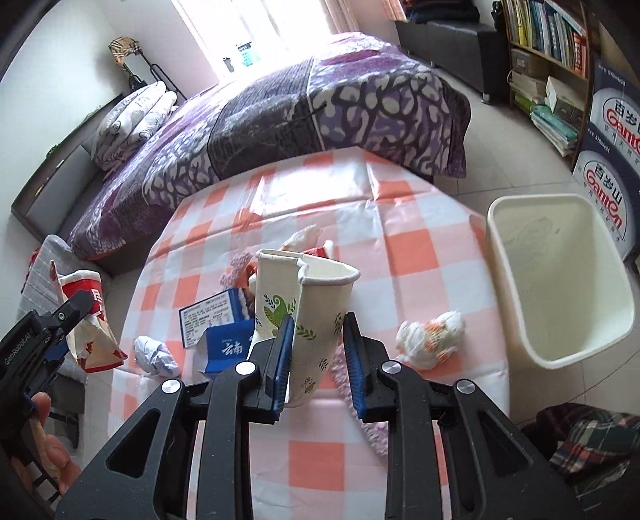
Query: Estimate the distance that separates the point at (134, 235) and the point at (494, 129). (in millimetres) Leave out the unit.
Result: 1426
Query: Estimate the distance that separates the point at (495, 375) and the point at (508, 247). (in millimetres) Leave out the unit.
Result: 245
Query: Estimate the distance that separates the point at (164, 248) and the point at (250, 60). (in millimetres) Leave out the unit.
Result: 3718
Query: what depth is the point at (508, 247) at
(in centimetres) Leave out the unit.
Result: 31.6
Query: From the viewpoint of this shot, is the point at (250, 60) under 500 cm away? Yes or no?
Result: yes
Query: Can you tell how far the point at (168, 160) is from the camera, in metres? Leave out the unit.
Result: 0.558
